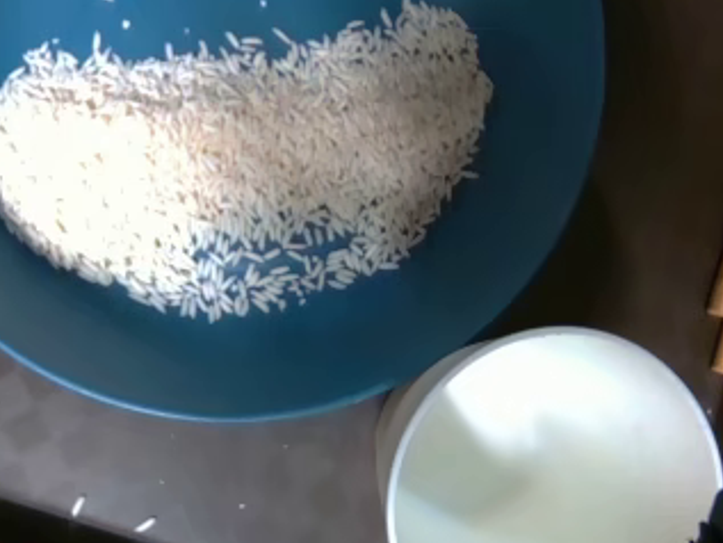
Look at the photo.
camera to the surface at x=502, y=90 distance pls It's 9.5 in away.
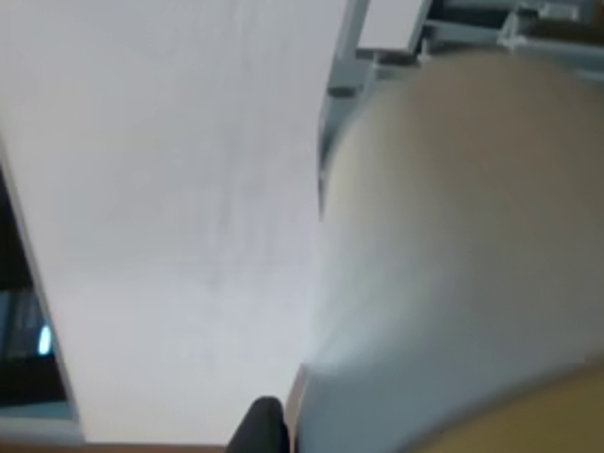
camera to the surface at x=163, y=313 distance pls It's 37.2 in away.
